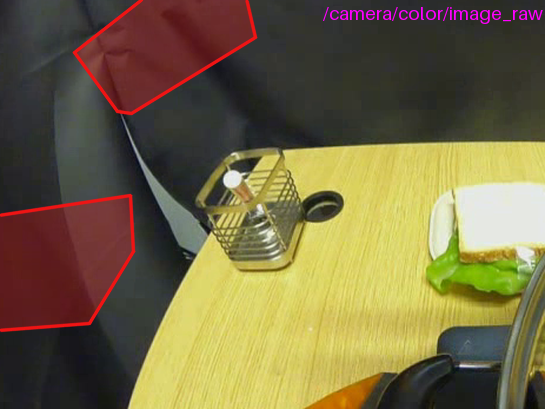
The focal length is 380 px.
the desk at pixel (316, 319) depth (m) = 0.40
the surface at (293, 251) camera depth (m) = 0.49
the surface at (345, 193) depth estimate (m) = 0.57
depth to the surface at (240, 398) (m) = 0.36
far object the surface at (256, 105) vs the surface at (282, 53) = surface at (256, 105)
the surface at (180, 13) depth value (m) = 0.59
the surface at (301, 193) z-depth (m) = 0.60
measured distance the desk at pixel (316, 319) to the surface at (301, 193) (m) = 0.26
